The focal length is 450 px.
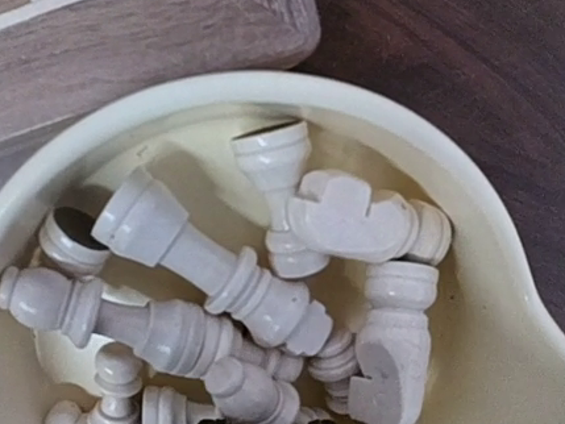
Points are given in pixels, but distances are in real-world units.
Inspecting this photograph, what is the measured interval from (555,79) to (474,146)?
4.0cm

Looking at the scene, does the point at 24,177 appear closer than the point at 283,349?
Yes

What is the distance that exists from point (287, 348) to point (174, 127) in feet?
0.171

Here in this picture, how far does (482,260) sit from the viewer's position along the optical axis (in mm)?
90

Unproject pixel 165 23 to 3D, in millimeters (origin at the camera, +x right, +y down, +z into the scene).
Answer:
(-22, -35, 76)

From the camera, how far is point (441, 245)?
94mm

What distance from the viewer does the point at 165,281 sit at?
98mm

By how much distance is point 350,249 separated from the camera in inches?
3.40

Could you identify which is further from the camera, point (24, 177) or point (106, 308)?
point (106, 308)

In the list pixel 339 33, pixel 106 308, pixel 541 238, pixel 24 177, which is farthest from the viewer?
pixel 541 238

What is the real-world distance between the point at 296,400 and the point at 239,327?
0.068ft

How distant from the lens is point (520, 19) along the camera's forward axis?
0.115 metres

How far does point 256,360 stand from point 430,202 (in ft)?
0.167

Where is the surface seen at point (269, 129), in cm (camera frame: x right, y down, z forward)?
(-0.3, -1.6, 8.6)

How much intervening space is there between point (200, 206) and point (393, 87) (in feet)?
0.194

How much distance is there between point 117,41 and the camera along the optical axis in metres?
0.075

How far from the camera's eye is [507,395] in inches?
3.44

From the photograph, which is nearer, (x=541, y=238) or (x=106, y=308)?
(x=106, y=308)

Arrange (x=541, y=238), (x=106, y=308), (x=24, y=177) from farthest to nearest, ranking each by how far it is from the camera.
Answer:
(x=541, y=238) → (x=106, y=308) → (x=24, y=177)

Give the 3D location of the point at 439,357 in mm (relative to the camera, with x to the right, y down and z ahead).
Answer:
(42, 38, 110)

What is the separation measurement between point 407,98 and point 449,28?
0.025 m

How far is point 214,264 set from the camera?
8.9 cm

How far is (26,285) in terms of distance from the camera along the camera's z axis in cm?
7.5
